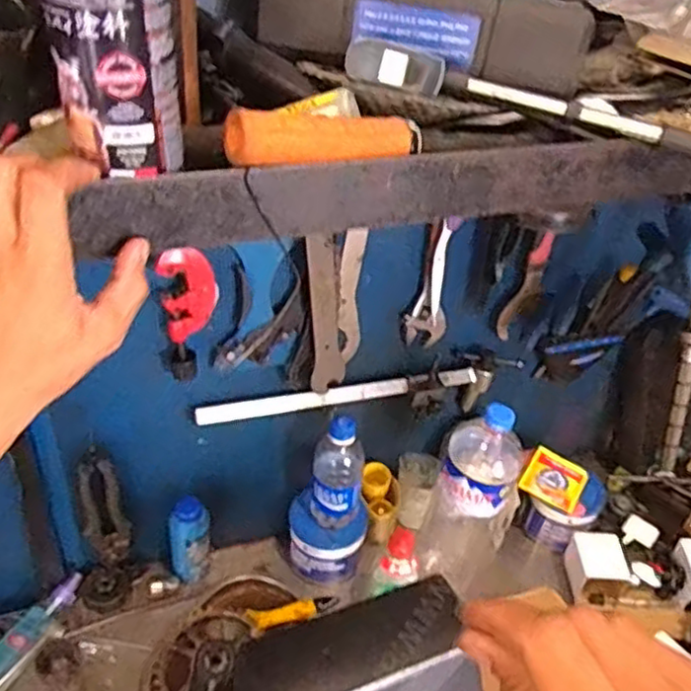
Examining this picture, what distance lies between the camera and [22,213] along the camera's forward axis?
0.348 m

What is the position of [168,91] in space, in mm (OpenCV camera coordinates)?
(-101, -143, 389)

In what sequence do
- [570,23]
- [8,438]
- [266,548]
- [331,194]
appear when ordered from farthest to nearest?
[266,548] > [570,23] > [331,194] > [8,438]

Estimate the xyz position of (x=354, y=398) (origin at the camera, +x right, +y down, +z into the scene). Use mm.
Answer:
(11, 66, 833)

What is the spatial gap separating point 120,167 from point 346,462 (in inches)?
19.56

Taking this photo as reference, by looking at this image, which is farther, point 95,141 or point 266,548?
point 266,548

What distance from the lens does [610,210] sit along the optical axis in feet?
2.819

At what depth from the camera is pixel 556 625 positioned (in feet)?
0.801

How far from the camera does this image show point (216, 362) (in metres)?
0.749

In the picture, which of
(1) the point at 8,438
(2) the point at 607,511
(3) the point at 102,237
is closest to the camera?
(1) the point at 8,438

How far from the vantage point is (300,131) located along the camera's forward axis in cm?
42.2

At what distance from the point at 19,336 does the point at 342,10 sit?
363mm

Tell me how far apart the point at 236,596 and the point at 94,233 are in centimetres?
58.1

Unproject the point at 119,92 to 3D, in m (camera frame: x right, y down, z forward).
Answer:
(-0.122, -0.136, 0.371)

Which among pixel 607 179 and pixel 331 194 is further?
pixel 607 179

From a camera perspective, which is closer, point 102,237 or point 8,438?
point 8,438

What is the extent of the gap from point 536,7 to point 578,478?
0.654 meters

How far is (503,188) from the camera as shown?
50.1cm

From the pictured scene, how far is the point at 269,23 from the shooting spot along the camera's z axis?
1.835 feet

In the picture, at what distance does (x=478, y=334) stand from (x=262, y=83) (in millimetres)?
456

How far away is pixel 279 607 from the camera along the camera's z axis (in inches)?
33.19

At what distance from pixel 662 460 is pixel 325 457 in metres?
0.559

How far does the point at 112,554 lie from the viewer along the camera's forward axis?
2.766 ft
